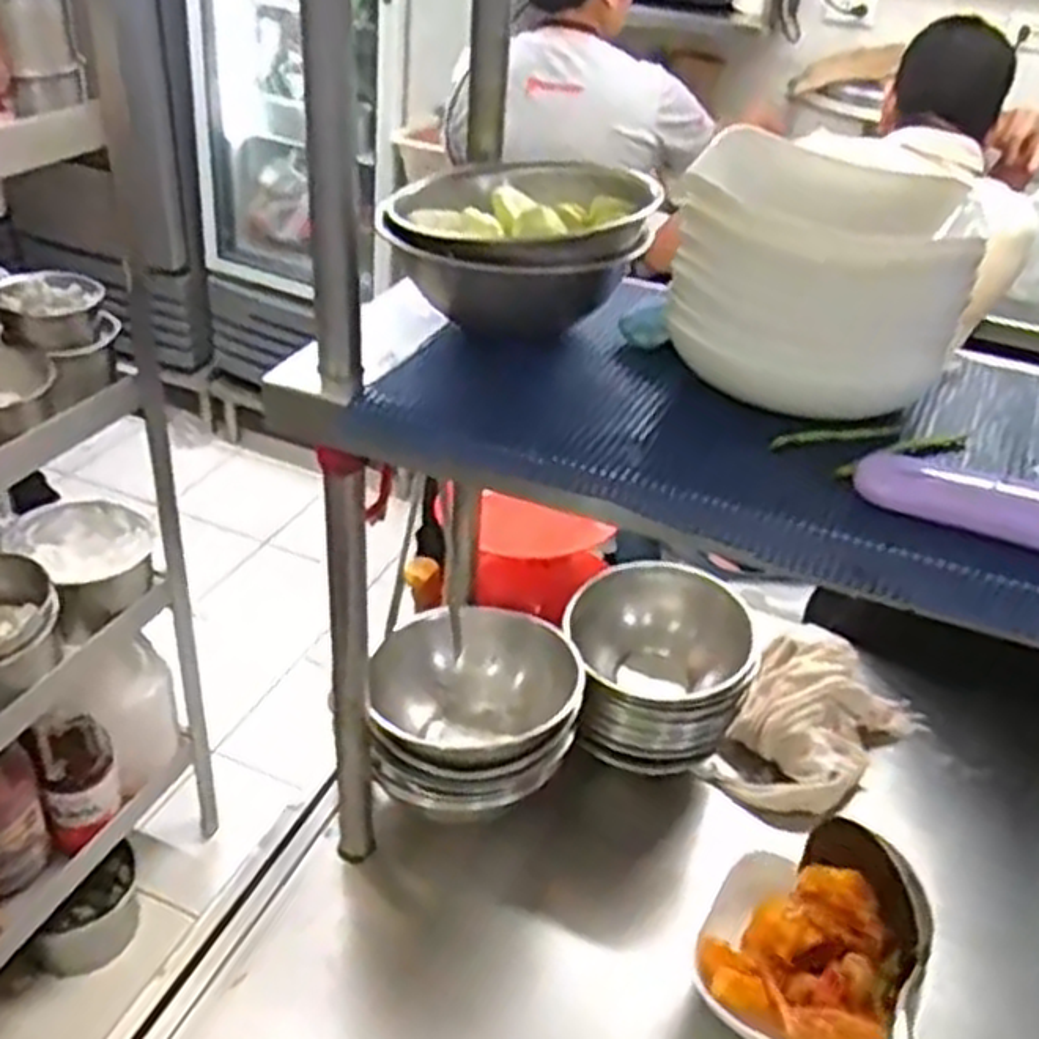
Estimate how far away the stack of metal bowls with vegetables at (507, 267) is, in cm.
62.9
